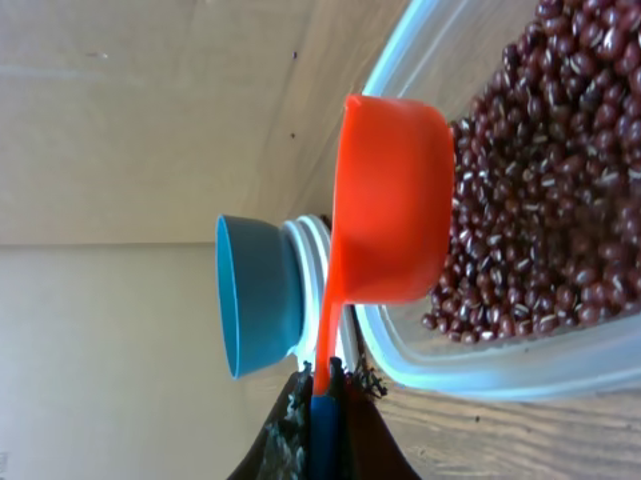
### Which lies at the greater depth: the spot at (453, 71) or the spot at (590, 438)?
The spot at (453, 71)

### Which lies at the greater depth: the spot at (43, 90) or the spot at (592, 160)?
The spot at (43, 90)

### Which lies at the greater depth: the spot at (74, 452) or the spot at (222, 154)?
The spot at (74, 452)

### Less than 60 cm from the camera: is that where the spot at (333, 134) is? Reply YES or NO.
YES

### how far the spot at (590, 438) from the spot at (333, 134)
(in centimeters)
Around 32.6 cm

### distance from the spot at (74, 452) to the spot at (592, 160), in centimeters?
Around 121.5 cm

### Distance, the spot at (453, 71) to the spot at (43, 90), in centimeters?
Around 52.6 cm

